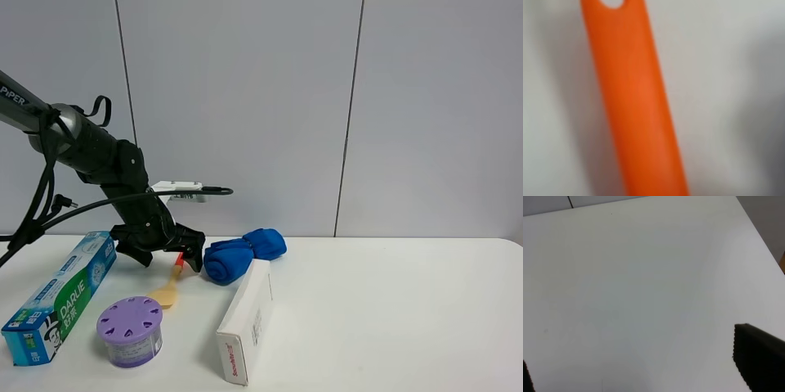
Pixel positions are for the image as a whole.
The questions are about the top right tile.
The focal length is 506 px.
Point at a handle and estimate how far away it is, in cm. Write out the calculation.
Pixel: (643, 159)
Edge pixels: (617, 159), (677, 145)
Size in pixels = sqrt((677 - 617)^2 + (159 - 145)^2) = 62 px
Real size: about 1.4 cm
Depth = focal length * real size / size in pixels = 506 * 1.4 / 62 = 11.4 cm
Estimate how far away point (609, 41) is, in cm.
11.0
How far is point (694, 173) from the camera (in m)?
0.126
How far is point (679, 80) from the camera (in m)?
0.126
